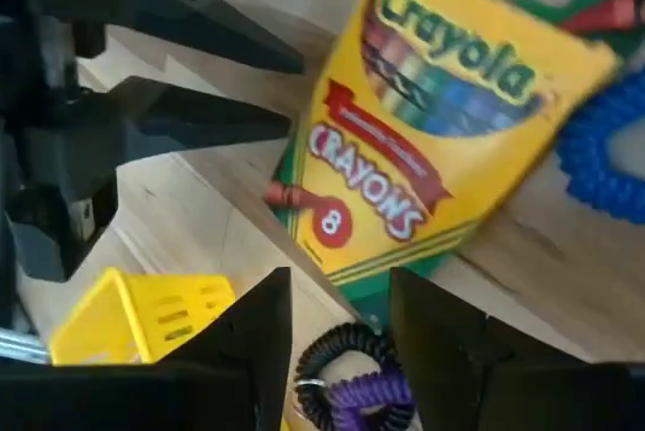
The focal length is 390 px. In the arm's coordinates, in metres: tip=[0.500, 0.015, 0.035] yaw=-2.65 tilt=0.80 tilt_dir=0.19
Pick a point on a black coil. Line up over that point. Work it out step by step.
Black coil: pixel (338, 347)
Spot straight below the gripper: (393, 265)
Gap right in the image: about -0.025 m
Gap up in the image: about -0.038 m
Image right, in the arm's axes = (cos(yaw), sin(yaw)) = (cos(-2.65), sin(-2.65)) = (-0.882, -0.472)
Image up, in the arm's axes = (-sin(yaw), cos(yaw)) = (0.472, -0.882)
Move = gap right * image right + gap up * image up = -0.025 * (-0.882, -0.472) + (-0.038) * (0.472, -0.882) = (0.004, 0.045) m
Goal = tip + move = (0.500, 0.015) + (0.004, 0.045) = (0.504, 0.060) m
Length of the move = sqrt(0.004^2 + 0.045^2) = 0.045 m
Already lined up (within 0.02 m)? 0.045 >= 0.02, so no
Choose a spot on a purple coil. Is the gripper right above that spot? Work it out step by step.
Purple coil: pixel (373, 389)
Spot straight below the gripper: (393, 265)
Gap right in the image: about -0.003 m
Gap up in the image: about -0.042 m
Image right, in the arm's axes = (cos(yaw), sin(yaw)) = (cos(-2.65), sin(-2.65)) = (-0.882, -0.472)
Image up, in the arm's axes = (-sin(yaw), cos(yaw)) = (0.472, -0.882)
Move = gap right * image right + gap up * image up = -0.003 * (-0.882, -0.472) + (-0.042) * (0.472, -0.882) = (-0.017, 0.038) m
Goal = tip + move = (0.500, 0.015) + (-0.017, 0.038) = (0.483, 0.053) m
Length of the move = sqrt((-0.017)^2 + 0.038^2) = 0.042 m
Lined up (within 0.02 m)? 0.042 >= 0.02, so no
